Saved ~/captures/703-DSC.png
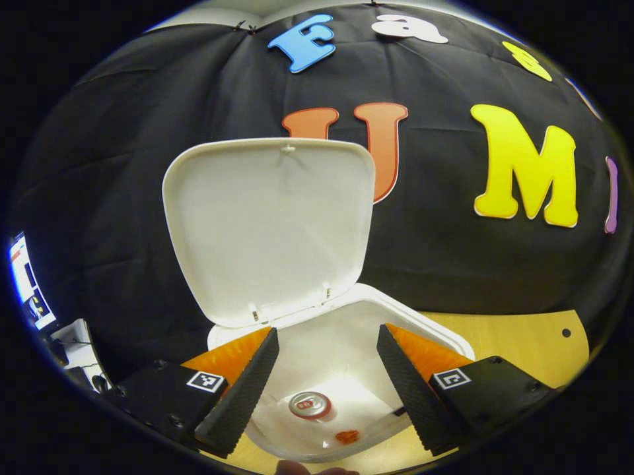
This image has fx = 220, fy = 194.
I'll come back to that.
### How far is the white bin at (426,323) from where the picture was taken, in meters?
0.183 m

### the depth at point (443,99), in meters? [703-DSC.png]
0.309 m

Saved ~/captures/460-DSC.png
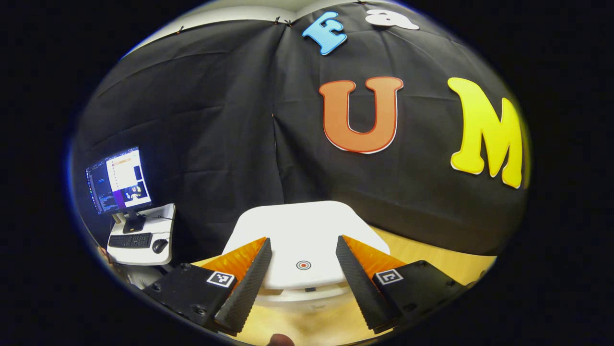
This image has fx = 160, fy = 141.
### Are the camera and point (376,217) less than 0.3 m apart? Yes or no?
No

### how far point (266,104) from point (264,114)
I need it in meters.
0.055 m

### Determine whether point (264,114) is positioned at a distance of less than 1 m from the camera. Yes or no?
Yes

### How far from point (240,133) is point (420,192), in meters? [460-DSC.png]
0.734 m

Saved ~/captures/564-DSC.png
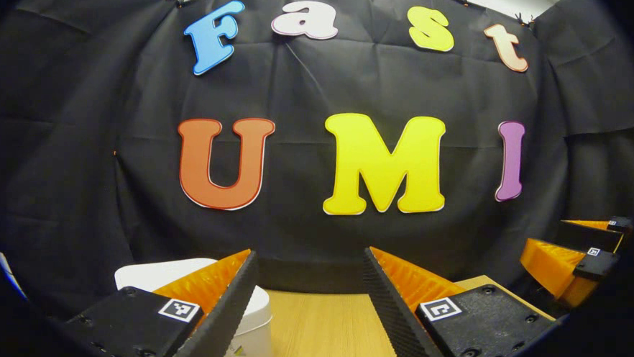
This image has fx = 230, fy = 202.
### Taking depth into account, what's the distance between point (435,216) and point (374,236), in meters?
0.184 m

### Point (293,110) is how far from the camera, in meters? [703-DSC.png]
0.470 m

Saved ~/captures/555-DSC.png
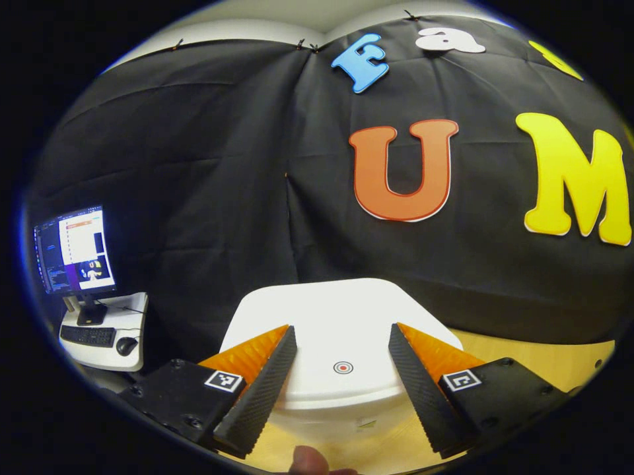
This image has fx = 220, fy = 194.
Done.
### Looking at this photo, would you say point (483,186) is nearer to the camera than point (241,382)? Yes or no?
No

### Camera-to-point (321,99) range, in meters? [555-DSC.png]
0.605 m

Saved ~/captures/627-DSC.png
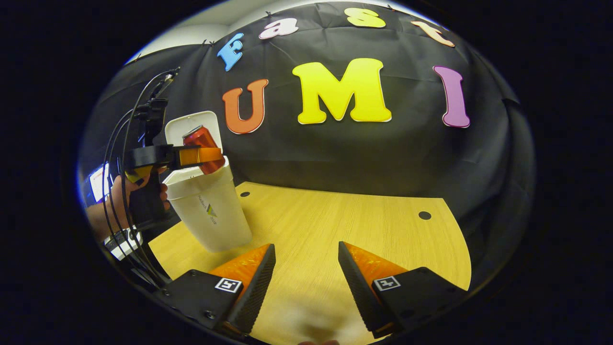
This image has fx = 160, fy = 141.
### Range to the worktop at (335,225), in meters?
0.491 m

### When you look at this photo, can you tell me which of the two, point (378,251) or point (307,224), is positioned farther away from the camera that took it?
Point (307,224)

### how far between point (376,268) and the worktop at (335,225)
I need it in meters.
0.419 m

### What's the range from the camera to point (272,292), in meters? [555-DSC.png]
0.252 m

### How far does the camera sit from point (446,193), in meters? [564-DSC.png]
0.580 m

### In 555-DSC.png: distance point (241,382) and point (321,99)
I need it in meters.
0.829 m

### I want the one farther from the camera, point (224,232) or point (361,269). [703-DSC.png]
Point (361,269)

